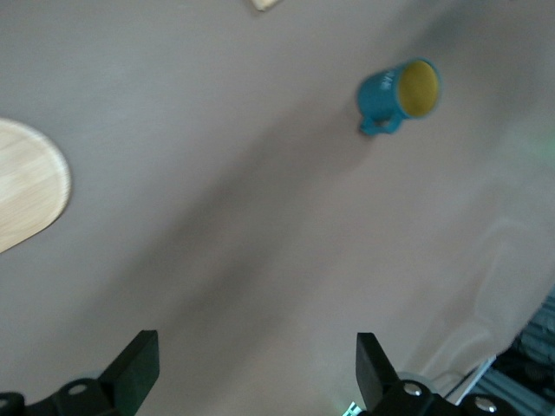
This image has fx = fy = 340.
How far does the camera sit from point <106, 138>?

~16.2 inches

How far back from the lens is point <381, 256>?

~23.7 inches

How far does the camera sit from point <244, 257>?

~19.9 inches

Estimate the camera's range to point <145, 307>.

~18.2 inches

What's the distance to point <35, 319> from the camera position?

~16.3 inches

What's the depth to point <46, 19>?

~14.6 inches

